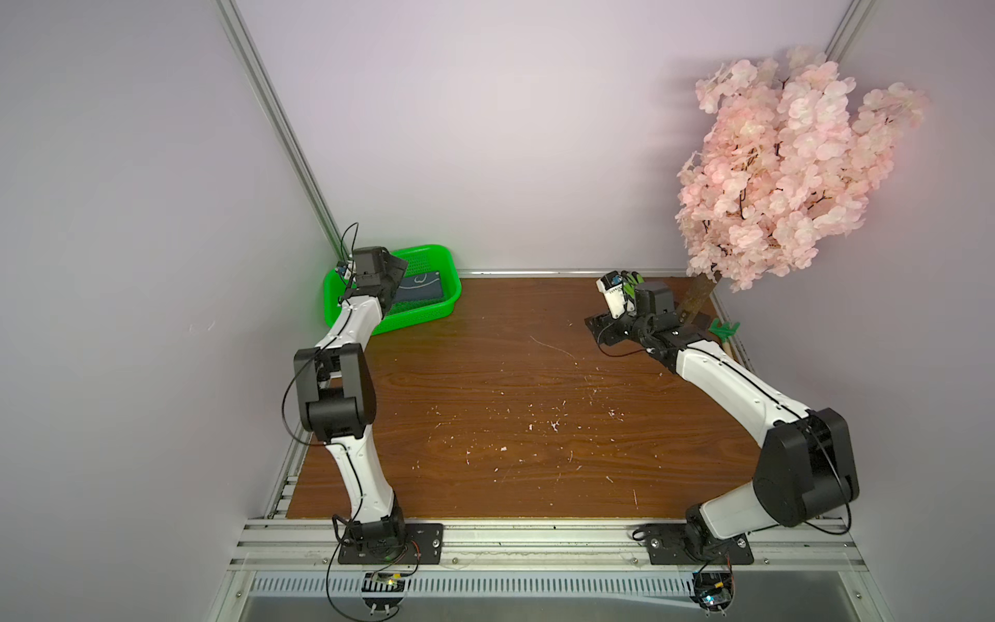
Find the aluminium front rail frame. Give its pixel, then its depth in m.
(535, 572), 0.735 m
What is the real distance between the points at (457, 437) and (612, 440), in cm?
36.6
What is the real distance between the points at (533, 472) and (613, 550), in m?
0.21
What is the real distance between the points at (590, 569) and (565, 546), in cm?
6.0
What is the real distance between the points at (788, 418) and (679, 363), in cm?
17.0
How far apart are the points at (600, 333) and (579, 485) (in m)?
0.34
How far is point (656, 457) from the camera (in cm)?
86.0
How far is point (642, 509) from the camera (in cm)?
79.2
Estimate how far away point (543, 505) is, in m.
0.80
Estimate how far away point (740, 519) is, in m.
0.56
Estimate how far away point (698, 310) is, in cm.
102.1
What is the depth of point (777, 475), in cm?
44.4
